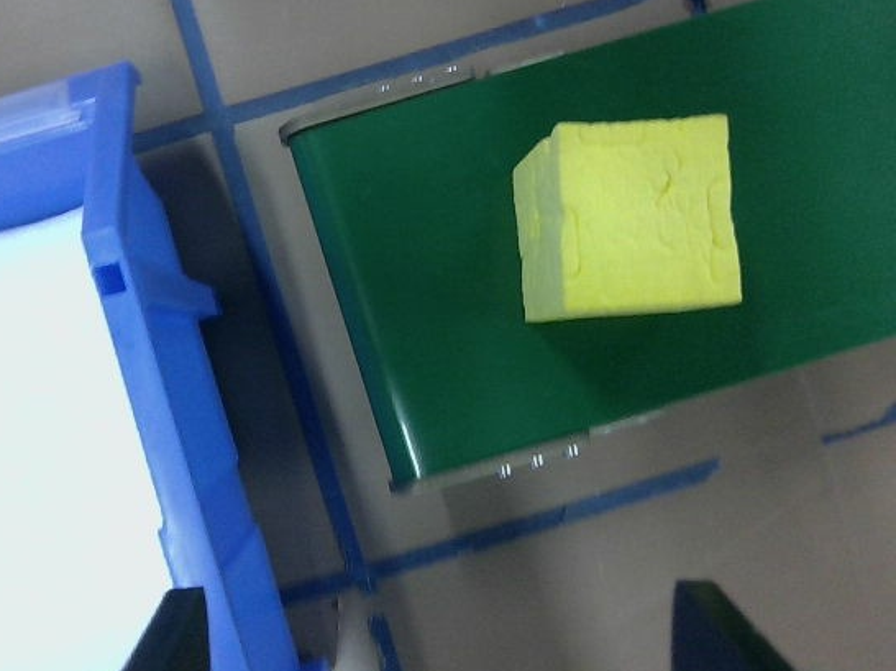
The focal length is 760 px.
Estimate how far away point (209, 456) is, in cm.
31.0
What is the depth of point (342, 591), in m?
0.375
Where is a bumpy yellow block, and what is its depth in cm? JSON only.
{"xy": [624, 204], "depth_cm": 24.4}
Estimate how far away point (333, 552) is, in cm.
37.5
